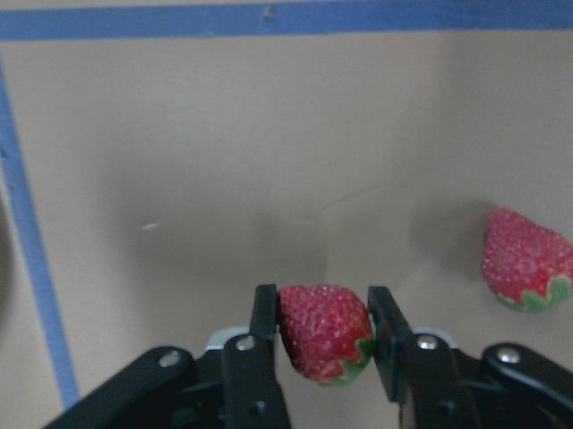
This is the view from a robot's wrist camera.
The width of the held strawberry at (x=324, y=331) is 3.1cm.
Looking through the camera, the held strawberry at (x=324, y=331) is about 13.2cm away.
